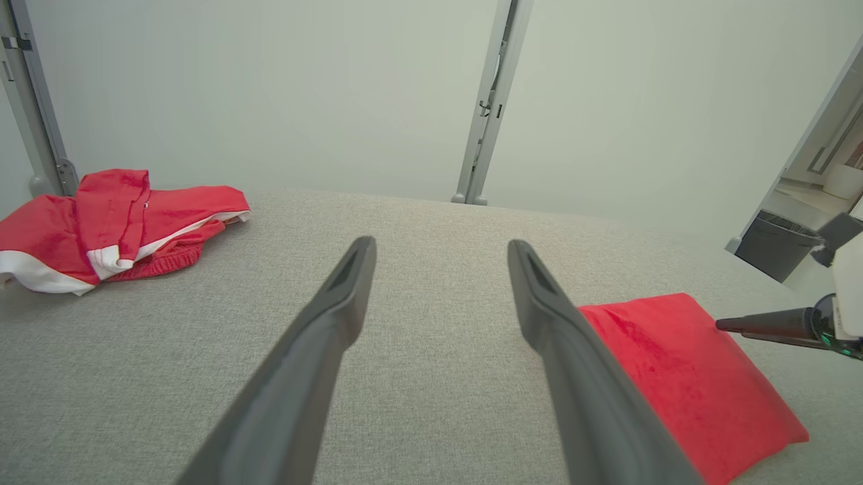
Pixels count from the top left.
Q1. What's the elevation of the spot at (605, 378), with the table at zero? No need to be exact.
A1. 19 centimeters

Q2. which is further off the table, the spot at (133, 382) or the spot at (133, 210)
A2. the spot at (133, 210)

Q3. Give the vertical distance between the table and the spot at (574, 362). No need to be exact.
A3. 18 centimeters

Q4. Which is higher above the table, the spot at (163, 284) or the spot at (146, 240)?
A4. the spot at (146, 240)

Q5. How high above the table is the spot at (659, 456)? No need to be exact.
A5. 19 centimeters

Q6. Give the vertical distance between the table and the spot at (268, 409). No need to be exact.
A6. 18 centimeters

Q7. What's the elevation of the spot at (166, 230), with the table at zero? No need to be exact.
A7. 3 centimeters

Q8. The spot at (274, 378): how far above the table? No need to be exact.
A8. 18 centimeters

